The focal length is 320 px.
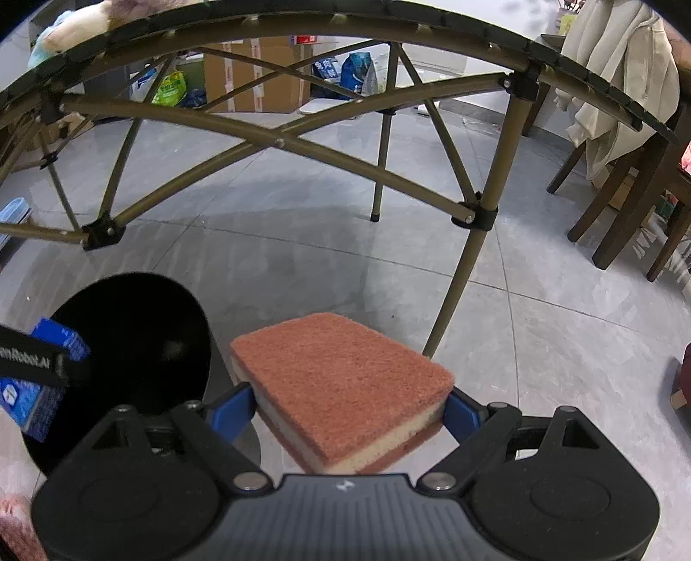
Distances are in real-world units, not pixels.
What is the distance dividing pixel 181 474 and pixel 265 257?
2.189 ft

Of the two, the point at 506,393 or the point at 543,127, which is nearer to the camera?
the point at 506,393

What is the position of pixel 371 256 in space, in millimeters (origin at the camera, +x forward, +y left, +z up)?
(712, -55, 123)

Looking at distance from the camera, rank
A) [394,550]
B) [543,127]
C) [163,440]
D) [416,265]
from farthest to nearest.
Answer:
1. [543,127]
2. [416,265]
3. [163,440]
4. [394,550]

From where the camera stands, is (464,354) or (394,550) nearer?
(394,550)

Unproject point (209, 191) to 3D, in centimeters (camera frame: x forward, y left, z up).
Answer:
(85.4, 41.2, 35.9)

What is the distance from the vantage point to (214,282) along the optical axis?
24.87 inches

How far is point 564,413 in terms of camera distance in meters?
0.08

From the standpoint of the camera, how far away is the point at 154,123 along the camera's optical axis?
1376 millimetres

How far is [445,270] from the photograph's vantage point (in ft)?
2.31

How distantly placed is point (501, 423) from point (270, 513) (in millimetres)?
65

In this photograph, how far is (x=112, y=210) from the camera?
2.626ft

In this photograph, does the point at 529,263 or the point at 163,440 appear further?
the point at 529,263

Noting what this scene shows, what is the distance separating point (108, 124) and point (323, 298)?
2.26m

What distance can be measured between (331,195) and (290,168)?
21.5 cm

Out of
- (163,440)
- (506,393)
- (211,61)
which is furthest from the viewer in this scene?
(211,61)

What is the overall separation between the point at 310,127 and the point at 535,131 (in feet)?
6.93

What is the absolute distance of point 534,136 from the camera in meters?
1.60

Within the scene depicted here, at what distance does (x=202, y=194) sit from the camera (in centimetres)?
84.7

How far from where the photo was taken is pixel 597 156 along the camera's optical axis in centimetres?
65.1

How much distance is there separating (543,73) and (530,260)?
68.6 centimetres

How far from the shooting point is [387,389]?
110 millimetres

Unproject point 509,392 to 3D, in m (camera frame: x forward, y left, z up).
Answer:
(0.522, -0.297, -0.148)
